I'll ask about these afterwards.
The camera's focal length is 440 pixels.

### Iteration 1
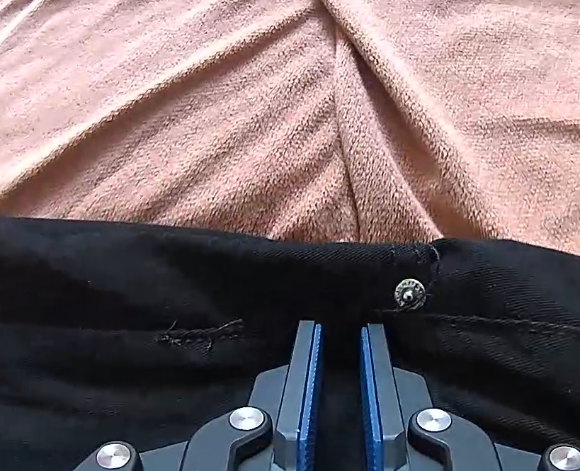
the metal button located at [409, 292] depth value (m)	0.12
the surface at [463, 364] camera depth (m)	0.11
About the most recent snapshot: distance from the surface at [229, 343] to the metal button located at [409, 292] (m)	0.05

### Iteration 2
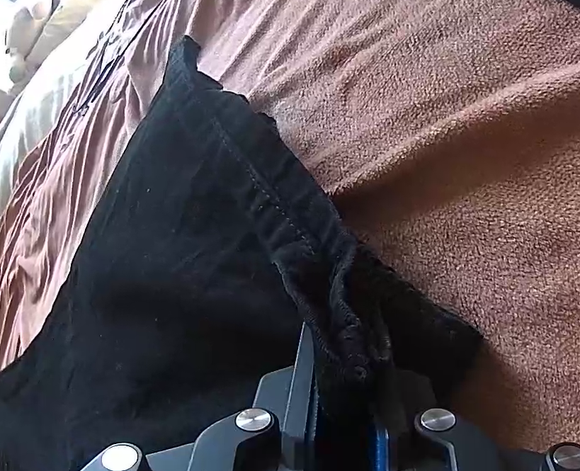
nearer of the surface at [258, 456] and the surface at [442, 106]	surface at [258, 456]

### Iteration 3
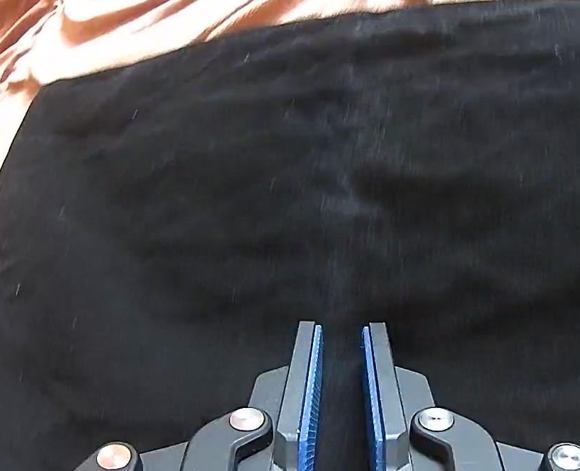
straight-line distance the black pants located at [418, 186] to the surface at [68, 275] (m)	0.13
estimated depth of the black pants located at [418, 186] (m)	0.12
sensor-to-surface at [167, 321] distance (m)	0.14
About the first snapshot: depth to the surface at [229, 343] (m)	0.12

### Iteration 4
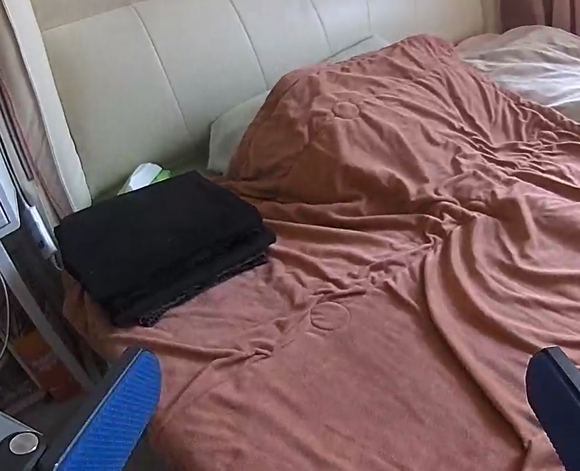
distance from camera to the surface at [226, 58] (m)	0.86
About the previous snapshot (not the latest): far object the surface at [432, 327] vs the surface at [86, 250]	surface at [86, 250]
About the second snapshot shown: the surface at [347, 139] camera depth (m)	0.22
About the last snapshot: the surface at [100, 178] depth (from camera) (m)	0.80
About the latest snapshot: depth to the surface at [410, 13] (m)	1.13
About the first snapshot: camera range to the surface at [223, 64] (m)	0.18
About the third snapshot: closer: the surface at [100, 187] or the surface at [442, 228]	surface at [442, 228]
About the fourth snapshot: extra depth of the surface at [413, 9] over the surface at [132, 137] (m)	0.33
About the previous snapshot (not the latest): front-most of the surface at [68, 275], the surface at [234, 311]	surface at [234, 311]
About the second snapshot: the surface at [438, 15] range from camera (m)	0.21
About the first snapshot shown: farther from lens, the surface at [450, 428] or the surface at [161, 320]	surface at [161, 320]
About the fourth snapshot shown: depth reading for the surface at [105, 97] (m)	0.75
